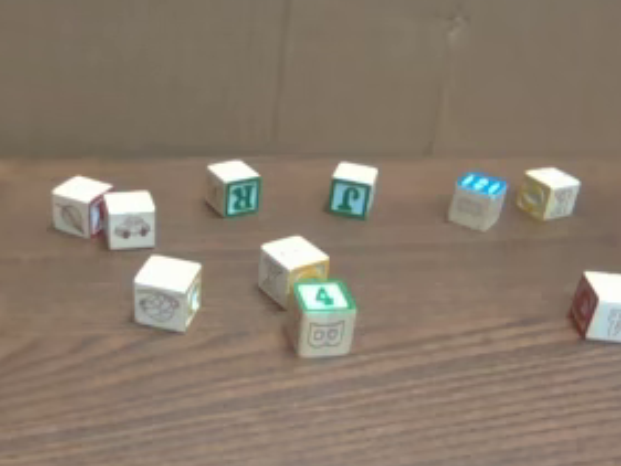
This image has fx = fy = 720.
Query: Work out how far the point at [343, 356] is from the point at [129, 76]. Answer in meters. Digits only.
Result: 0.322
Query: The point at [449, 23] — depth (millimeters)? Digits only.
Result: 632
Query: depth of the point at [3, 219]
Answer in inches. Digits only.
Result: 19.2
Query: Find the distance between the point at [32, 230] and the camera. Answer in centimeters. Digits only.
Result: 47.9
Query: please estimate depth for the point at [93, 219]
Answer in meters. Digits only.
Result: 0.470
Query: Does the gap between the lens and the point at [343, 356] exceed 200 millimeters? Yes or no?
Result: yes
